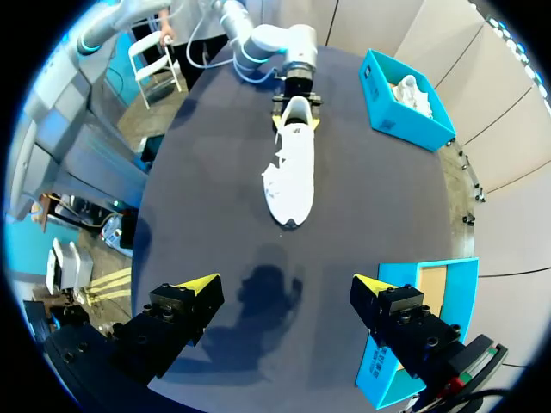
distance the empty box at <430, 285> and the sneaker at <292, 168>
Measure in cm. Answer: It's about 52 centimetres.
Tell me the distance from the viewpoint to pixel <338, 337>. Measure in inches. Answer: 14 inches, roughly.
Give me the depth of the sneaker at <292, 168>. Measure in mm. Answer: That's 350 millimetres.
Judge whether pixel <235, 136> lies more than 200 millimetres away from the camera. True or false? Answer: True.
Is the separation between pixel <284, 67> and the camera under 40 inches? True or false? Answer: True.
